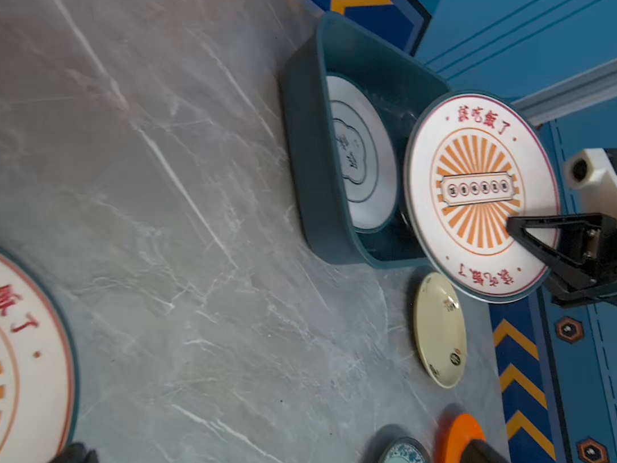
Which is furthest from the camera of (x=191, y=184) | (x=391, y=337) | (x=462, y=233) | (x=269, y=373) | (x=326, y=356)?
(x=391, y=337)

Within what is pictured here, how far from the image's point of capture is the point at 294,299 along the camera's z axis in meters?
0.377

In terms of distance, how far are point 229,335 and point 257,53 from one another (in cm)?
27.5

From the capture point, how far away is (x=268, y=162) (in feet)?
1.273

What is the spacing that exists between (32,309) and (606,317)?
2.829ft

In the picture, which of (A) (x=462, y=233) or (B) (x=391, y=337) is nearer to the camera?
(A) (x=462, y=233)

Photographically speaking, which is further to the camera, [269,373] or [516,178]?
[516,178]

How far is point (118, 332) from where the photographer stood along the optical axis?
247mm

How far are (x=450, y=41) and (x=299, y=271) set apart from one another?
485mm

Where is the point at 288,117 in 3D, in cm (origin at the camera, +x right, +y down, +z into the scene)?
(-2.4, -11.2, 40.7)

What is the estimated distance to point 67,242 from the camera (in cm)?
23.5

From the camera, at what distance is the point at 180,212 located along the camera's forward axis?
0.300m

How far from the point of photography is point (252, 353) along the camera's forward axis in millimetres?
326

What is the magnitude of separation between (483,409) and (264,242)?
0.518 m

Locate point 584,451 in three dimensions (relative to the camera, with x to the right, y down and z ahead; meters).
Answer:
(0.484, 0.364, 0.705)

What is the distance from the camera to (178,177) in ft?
1.002

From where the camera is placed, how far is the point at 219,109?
1.161 ft

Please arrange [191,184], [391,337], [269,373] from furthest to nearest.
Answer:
1. [391,337]
2. [269,373]
3. [191,184]

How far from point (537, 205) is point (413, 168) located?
0.147 m

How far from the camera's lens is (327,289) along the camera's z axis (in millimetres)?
417

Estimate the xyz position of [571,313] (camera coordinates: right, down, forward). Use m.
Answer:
(0.488, 0.144, 0.752)

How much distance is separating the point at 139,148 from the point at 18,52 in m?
0.091
